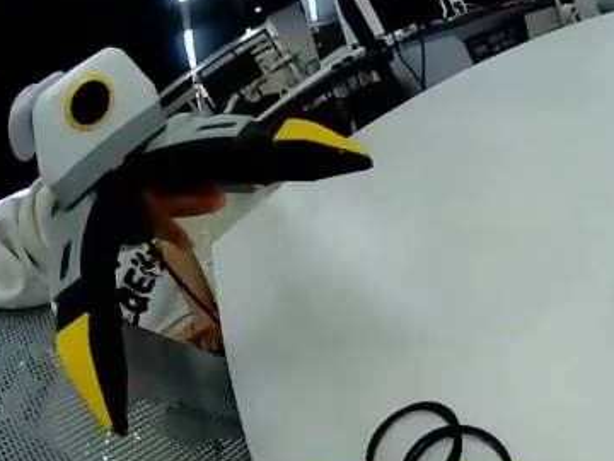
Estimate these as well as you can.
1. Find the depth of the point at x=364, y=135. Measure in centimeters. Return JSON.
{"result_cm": 52.9}
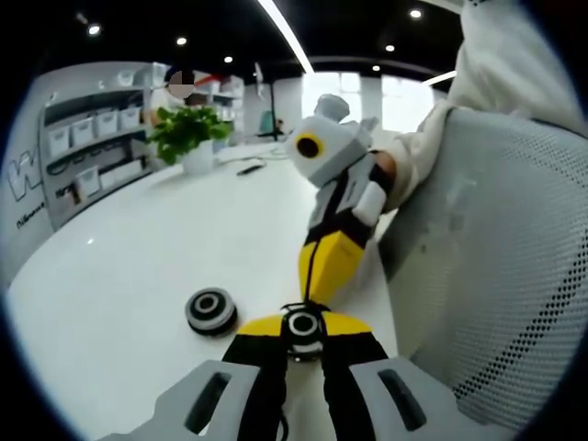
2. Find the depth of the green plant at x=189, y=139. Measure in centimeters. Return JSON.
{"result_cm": 58.8}
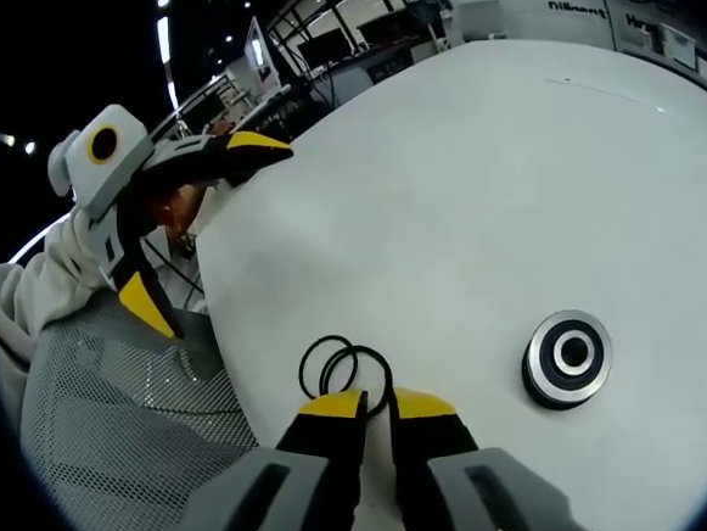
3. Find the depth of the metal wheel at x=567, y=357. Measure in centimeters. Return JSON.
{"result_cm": 7.2}
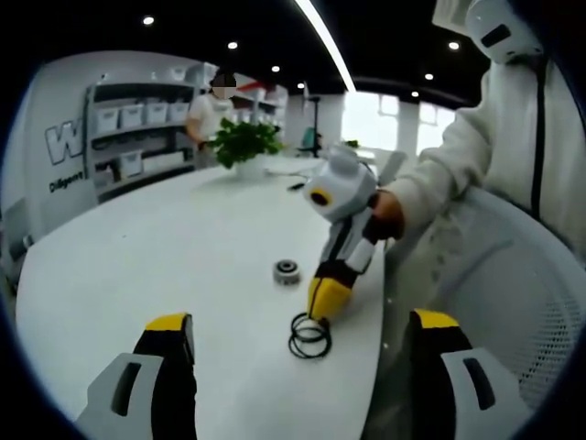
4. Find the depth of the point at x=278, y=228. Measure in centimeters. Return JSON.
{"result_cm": 44.4}
